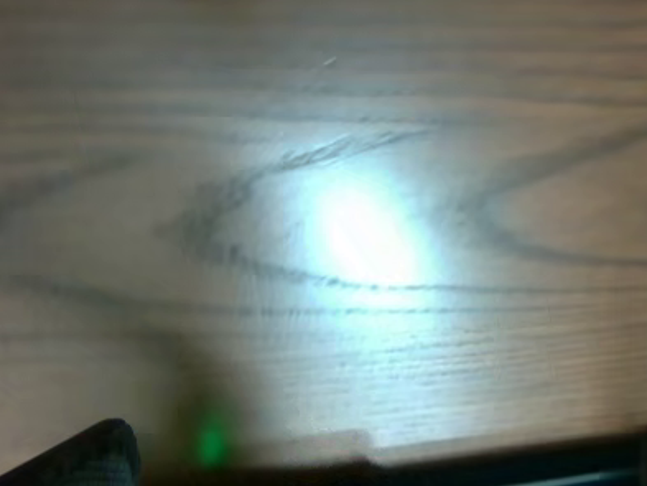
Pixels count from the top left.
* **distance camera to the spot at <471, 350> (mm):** 258
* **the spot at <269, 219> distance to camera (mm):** 217
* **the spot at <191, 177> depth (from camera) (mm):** 207
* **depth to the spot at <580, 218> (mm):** 221
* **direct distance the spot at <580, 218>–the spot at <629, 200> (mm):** 23
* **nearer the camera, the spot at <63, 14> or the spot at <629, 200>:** spot at <63, 14>
